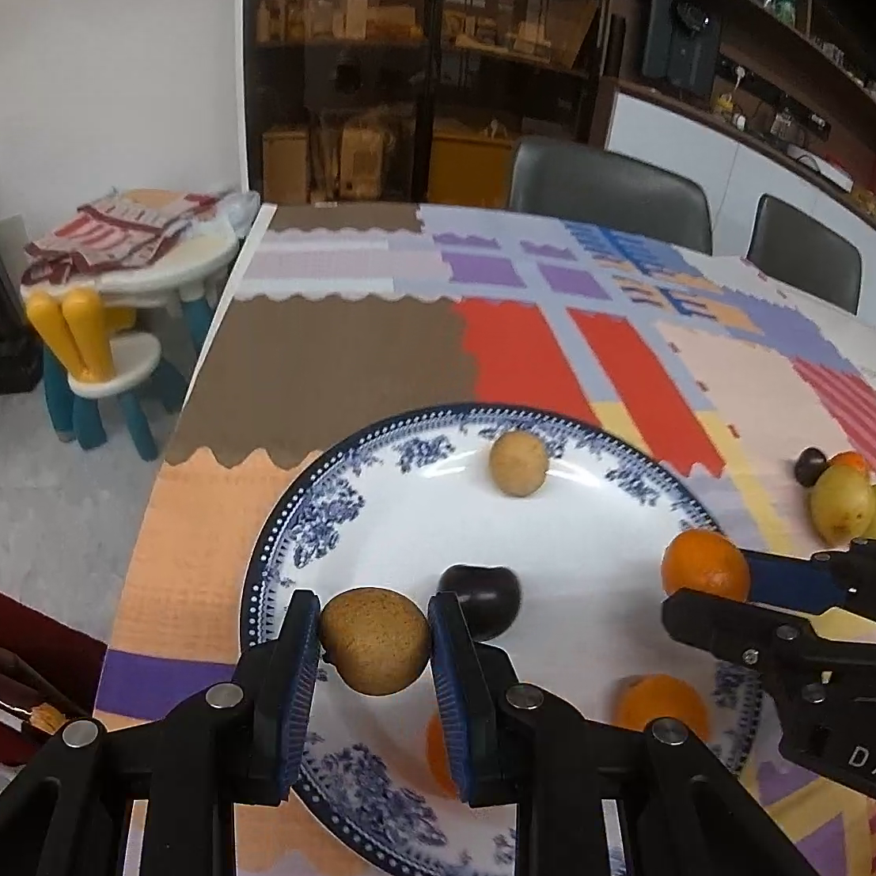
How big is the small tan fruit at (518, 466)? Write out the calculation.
True size ≈ 2.9 cm
Opposite edges: (518, 430), (518, 496)
Size in the image = 496 − 430 = 66 px
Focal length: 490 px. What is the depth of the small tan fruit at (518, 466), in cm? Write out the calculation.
Distance from the camera = focal length × true size ÷ size in the image = 490 × 2.9 ÷ 66 = 21.5 cm
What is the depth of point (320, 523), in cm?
19.3
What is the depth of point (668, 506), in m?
0.207
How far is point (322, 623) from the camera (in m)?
0.111
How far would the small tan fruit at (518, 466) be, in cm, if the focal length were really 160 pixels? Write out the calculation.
Distance from the camera = focal length × true size ÷ size in the image = 160 × 2.9 ÷ 66 = 7.0 cm
